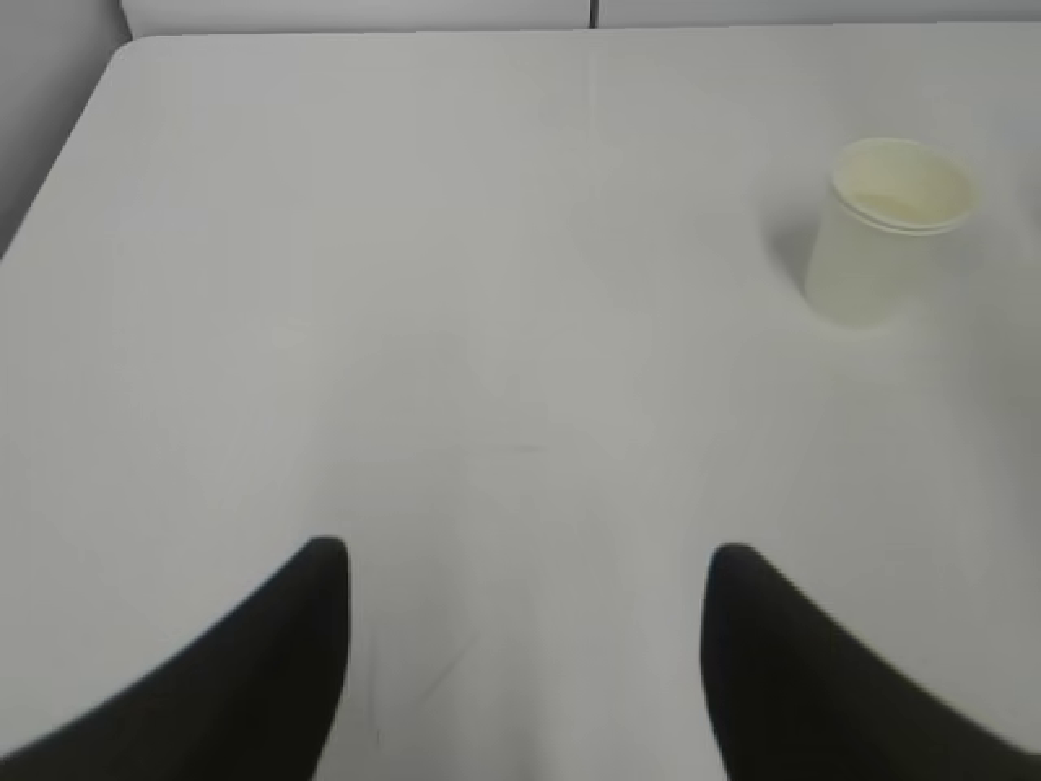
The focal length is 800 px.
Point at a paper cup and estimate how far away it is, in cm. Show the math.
Position in the image: (898, 194)
Endpoints: (830, 195), (922, 264)
Apparent span = sqrt((922 - 830)^2 + (264 - 195)^2) = 115 px
Actual span ≈ 6.1 cm
Depth = focal length * actual span / apparent span = 800 * 6.1 / 115 = 42.4 cm
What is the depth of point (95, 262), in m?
0.487
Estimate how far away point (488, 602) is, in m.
0.351
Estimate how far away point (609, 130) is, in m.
0.580
